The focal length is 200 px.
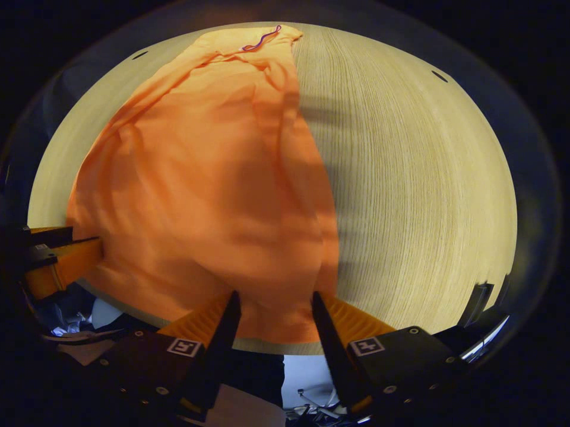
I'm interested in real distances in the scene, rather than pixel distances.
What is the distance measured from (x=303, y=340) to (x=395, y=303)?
88 millimetres

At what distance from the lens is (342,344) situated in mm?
68

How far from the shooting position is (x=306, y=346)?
12.6 centimetres

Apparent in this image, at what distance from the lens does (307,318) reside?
0.406 feet

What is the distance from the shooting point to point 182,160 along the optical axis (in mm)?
133

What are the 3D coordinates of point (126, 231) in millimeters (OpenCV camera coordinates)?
(-142, 17, 126)

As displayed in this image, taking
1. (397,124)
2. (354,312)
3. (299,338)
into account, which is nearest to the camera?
(354,312)

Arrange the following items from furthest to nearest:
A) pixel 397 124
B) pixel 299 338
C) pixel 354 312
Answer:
pixel 397 124 > pixel 299 338 > pixel 354 312

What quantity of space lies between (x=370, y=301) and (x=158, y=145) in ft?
0.791

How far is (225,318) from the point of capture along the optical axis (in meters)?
0.092

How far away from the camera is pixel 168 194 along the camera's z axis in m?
0.128

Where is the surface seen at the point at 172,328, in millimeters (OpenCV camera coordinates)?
(-60, 71, 72)

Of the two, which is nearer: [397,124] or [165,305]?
[165,305]

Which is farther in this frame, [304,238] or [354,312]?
[304,238]

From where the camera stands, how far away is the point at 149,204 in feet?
0.420

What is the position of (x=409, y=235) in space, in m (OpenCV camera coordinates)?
(0.106, 0.020, 0.136)

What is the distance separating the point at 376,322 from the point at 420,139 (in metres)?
0.202

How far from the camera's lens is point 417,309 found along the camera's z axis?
12.8cm

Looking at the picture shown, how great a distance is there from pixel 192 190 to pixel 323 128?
0.122m

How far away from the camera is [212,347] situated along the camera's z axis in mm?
63

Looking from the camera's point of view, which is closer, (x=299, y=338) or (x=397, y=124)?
(x=299, y=338)

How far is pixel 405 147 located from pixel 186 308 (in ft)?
0.846

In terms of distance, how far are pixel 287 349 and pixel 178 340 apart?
110mm
